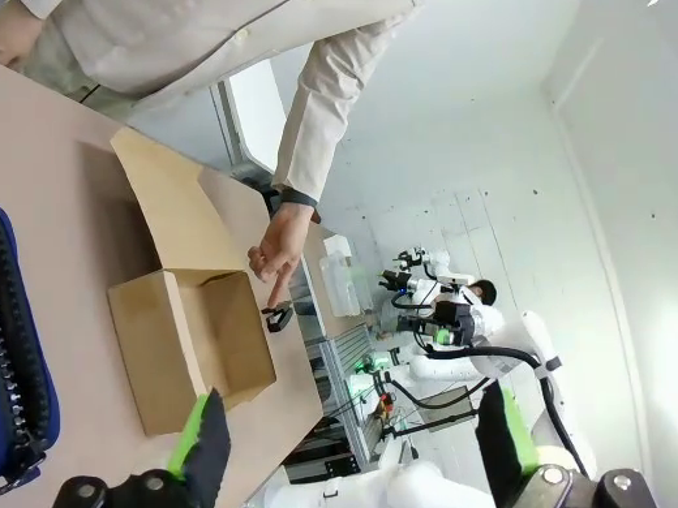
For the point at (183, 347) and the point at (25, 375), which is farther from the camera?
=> That's the point at (183, 347).
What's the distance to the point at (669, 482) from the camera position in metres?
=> Around 2.55 m.
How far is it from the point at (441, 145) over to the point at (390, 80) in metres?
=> approx 0.79 m
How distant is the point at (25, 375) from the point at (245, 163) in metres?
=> I get 1.24 m.
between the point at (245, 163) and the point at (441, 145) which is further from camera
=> Probably the point at (441, 145).
